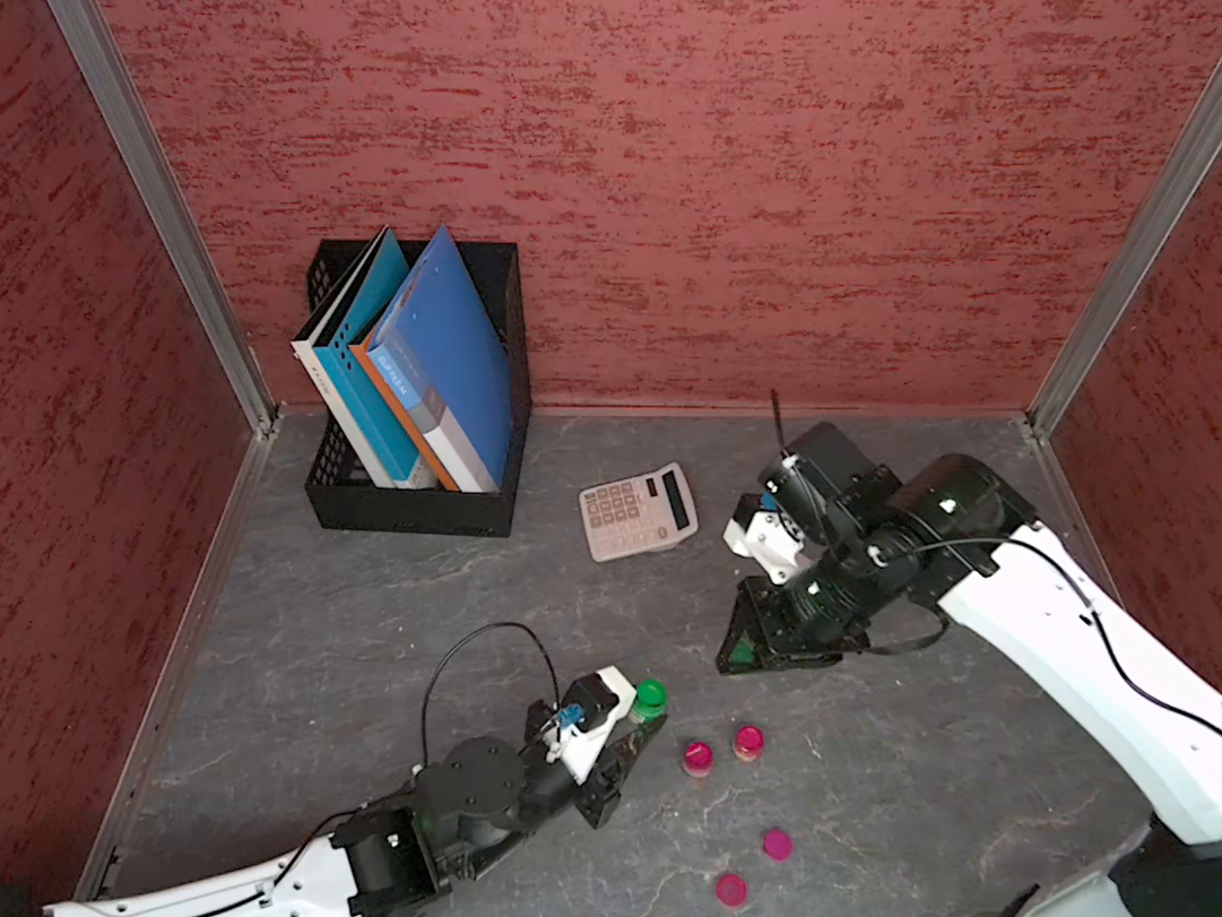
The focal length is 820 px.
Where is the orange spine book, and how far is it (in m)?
(363, 352), 0.879 m
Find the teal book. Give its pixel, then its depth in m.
(382, 270), 0.963 m
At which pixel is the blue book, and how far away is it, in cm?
(444, 355), 106.3 cm
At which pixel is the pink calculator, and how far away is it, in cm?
(637, 515), 109.1 cm
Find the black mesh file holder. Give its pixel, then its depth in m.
(341, 481), 1.137 m
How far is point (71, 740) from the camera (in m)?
0.84
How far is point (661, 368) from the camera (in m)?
1.20
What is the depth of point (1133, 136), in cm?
93.9
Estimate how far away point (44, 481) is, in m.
0.80
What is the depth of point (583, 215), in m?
1.01
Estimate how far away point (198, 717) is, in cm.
93.6
